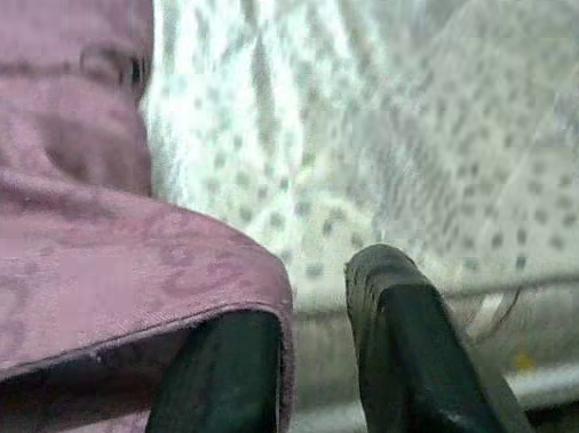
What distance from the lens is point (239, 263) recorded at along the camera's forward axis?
0.256 ft

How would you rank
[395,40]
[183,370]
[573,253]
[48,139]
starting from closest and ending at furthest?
[183,370], [48,139], [573,253], [395,40]

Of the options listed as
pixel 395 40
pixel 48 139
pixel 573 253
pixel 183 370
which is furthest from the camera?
pixel 395 40

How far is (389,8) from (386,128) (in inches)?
5.57

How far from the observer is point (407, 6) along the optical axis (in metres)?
0.388

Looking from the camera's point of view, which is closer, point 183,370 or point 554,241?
point 183,370

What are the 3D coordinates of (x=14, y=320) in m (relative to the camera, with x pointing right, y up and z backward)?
(-0.049, -0.018, -0.080)

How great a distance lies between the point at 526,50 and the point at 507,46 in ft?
0.053

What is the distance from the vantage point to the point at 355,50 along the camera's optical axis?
34.0cm

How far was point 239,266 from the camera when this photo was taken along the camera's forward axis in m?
0.077

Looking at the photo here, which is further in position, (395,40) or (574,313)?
(395,40)

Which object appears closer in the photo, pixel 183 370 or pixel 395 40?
pixel 183 370

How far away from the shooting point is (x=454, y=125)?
0.308m

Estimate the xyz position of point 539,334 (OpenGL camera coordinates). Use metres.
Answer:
(0.138, -0.065, -0.258)

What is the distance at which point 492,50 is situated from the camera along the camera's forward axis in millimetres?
368

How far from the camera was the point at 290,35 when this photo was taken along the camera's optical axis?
33.9 cm

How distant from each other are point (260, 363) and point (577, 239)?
0.876ft

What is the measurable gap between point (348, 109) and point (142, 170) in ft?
0.456

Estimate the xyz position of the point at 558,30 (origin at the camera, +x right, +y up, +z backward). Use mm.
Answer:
(226, 156, -404)

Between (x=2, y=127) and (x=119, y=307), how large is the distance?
19.1cm

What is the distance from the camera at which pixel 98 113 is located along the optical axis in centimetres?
23.0

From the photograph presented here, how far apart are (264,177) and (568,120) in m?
0.224

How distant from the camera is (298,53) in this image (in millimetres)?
328
